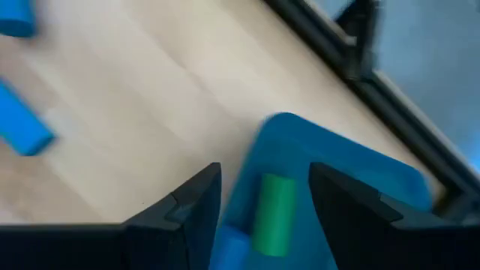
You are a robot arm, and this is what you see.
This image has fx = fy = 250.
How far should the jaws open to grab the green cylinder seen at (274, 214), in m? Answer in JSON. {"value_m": 0.031}
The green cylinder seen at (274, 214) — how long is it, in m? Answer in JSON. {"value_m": 0.063}
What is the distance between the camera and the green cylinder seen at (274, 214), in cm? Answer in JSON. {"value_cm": 20.0}
